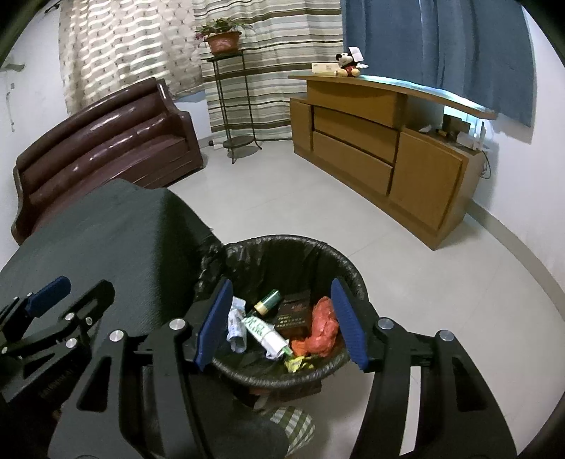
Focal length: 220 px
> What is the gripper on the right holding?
nothing
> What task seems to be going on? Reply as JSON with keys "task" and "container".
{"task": "putting items into or taking them out of a container", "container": "round black tub"}
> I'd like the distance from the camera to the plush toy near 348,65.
Roughly 38.8 inches.
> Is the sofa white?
no, dark red-brown
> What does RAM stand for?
random access memory
